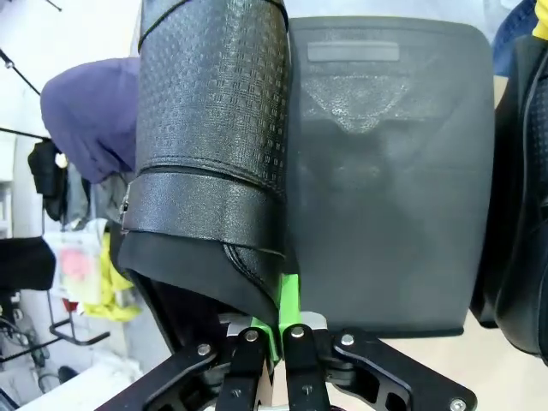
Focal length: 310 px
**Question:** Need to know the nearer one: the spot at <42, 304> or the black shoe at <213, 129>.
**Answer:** black shoe at <213, 129>

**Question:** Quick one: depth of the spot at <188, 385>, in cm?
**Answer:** 9

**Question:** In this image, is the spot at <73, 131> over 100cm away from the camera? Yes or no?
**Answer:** no

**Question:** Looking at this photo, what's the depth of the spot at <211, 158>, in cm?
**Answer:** 11

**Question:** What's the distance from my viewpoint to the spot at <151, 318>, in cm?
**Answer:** 138

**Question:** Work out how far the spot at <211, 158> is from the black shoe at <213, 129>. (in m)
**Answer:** 0.01

